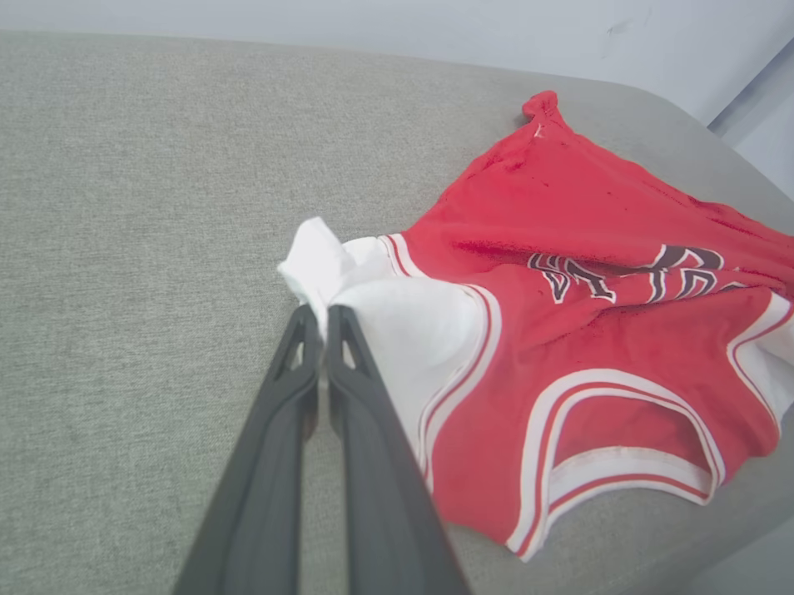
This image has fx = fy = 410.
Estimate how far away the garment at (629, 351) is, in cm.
26.9
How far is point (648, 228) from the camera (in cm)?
30.9
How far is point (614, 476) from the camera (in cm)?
20.8
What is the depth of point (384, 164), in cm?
30.0
